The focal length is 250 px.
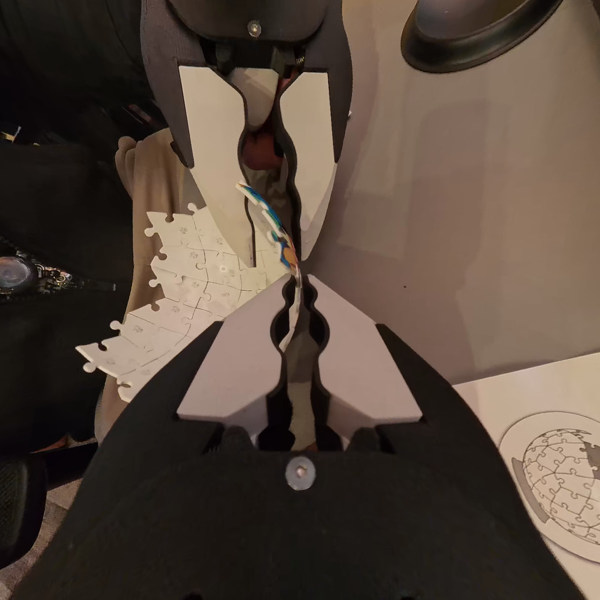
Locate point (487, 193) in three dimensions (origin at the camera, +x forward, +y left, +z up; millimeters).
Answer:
(141, -105, 60)

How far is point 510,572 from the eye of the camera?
3.9 centimetres

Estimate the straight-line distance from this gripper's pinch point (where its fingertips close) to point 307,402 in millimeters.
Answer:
81

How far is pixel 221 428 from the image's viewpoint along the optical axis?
6.2 cm

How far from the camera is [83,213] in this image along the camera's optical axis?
24.9cm

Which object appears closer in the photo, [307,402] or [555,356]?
[555,356]

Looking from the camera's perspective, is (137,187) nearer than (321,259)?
No

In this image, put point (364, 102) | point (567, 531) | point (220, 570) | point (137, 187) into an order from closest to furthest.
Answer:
point (220, 570), point (567, 531), point (364, 102), point (137, 187)

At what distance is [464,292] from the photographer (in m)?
0.135

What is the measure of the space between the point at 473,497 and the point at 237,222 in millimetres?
130

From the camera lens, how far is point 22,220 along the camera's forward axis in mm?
207

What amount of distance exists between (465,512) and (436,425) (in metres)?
0.019

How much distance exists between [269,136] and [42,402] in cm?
29.7

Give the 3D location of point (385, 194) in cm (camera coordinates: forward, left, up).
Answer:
(16.9, -5.7, 7.1)

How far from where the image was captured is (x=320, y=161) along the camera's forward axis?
0.435ft

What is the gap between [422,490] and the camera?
0.156 ft

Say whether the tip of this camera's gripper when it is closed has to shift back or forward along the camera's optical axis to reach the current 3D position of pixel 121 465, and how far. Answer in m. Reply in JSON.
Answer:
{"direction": "back", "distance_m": 0.099}

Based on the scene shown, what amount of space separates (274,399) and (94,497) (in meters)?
0.040

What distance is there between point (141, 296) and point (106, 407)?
12.2 centimetres

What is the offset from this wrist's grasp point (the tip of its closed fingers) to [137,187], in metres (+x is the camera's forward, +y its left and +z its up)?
(0.154, 0.198, 0.122)

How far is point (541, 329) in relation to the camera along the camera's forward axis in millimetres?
117

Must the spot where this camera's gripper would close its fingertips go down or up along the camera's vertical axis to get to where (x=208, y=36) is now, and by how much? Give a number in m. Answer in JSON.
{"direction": "up", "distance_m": 0.098}

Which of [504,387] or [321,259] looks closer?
[504,387]

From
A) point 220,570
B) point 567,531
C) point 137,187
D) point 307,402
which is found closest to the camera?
point 220,570

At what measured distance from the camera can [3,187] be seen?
0.207 metres

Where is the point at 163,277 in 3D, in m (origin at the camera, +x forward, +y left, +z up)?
(0.183, 0.099, 0.017)

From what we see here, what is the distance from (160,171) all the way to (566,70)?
1.195 feet
